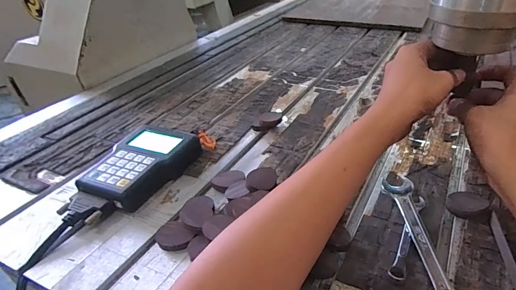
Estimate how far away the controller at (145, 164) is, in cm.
46.5
